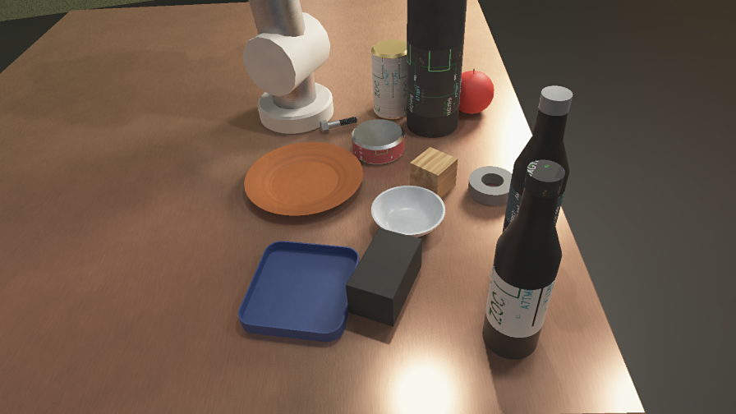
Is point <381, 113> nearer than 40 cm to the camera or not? no
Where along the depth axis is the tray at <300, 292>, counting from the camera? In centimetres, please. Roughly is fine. 65 cm
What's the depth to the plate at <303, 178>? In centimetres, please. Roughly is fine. 81 cm
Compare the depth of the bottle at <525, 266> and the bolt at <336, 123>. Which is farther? the bolt
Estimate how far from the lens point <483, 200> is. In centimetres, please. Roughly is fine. 75 cm
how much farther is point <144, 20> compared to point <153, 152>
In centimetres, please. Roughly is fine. 45 cm
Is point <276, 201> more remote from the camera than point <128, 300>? yes
